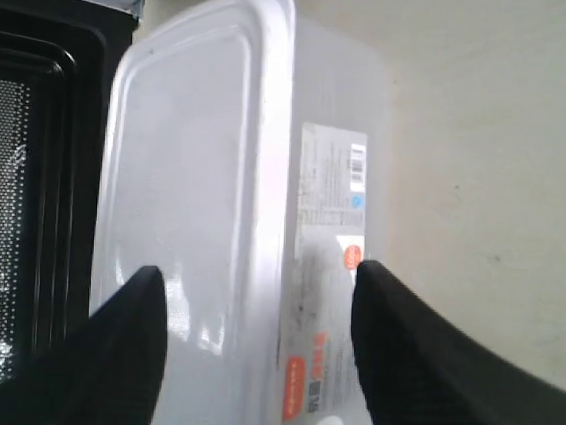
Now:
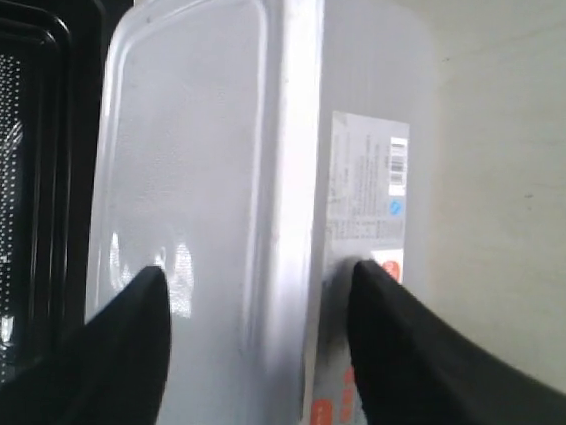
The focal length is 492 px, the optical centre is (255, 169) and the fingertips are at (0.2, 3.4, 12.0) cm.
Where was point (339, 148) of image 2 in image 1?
[308, 152]
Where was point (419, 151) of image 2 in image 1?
[376, 156]
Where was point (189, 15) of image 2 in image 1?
[186, 48]
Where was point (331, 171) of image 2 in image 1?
[301, 171]
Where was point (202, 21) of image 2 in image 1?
[196, 52]
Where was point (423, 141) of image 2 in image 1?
[379, 148]
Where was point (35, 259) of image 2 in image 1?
[38, 285]
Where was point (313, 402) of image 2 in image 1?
[288, 359]
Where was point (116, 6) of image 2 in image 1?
[117, 40]
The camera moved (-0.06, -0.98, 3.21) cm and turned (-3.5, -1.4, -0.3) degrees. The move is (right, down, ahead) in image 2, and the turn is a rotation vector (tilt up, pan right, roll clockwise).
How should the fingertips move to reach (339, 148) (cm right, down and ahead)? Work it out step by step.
In image 1: (308, 152)
Lens distortion: small
Corrected for the turn = (308, 152) rotated by (3.5, 1.4, 0.3) degrees = (321, 122)
Parallax in y = 122 - 148 = -26 px
Pixels from centre = 122 - 169 = -47 px
Depth = (focal length × move down - pixels from centre × move ahead) / parallax = (492 × (-0.98) - (-47) × 3.21) / (-26) = (-482.16 - (-150.87)) / (-26) = -331.29 / (-26) = 12.7 cm
Right of the camera = (x - centre x) × depth / focal length = (339 - 255) × 12.7 / 492 = 2.2 cm
Down from the camera = (y - centre y) × depth / focal length = (148 - 169) × 12.7 / 492 = -0.5 cm
From the fingertips = (right, down, depth) - fingertips = (2.2, -0.5, 12.7) - (0.2, 3.4, 12.0) = (2.0, -3.9, 0.7) cm
Between the fingers? no
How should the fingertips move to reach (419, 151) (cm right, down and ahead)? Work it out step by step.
In image 1: (376, 156)
Lens distortion: small
Corrected for the turn = (376, 156) rotated by (3.5, 1.4, 0.3) degrees = (389, 126)
Parallax in x = 389 - 419 = -30 px
Pixels from centre = 389 - 255 = 134 px
Depth = (focal length × move right - pixels from centre × move ahead) / parallax = (492 × (-0.06) - 134 × 3.21) / (-30) = (-29.52 - 430.14) / (-30) = -459.66 / (-30) = 15.3 cm
Right of the camera = (x - centre x) × depth / focal length = (419 - 255) × 15.3 / 492 = 5.1 cm
Down from the camera = (y - centre y) × depth / focal length = (151 - 169) × 15.3 / 492 = -0.6 cm
From the fingertips = (right, down, depth) - fingertips = (5.1, -0.6, 15.3) - (0.2, 3.4, 12.0) = (4.9, -4.0, 3.3) cm
Between the fingers? no
